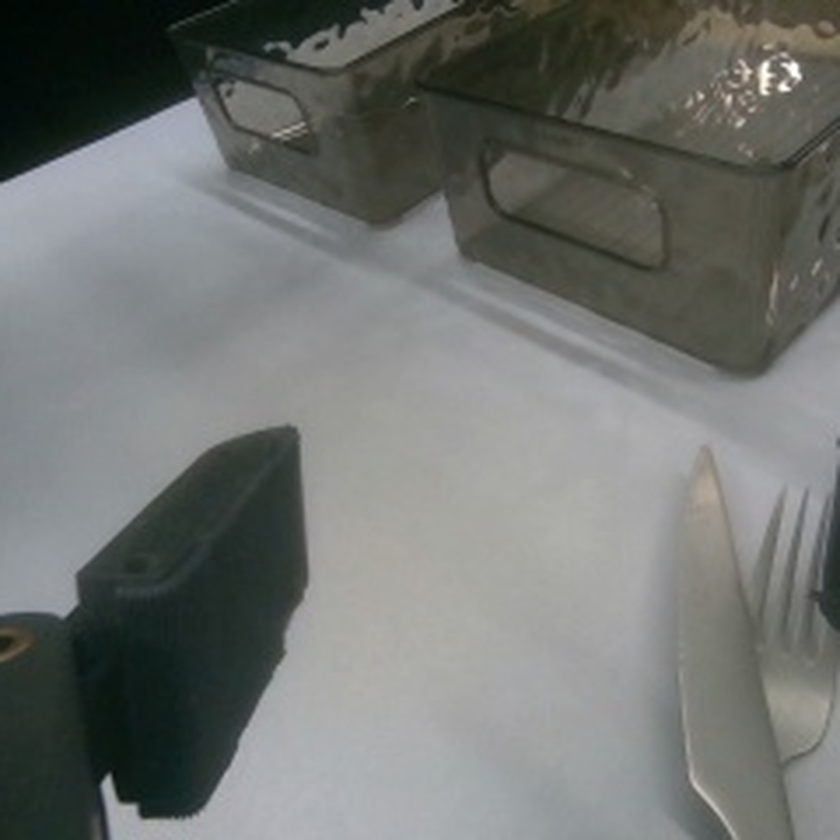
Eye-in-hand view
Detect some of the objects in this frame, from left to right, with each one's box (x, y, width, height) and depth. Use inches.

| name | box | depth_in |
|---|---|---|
| gray transparent plastic bin | [168, 0, 388, 224] | 13.0 |
| silver knife | [679, 448, 112, 392] | 6.3 |
| silver fork | [749, 490, 91, 273] | 7.4 |

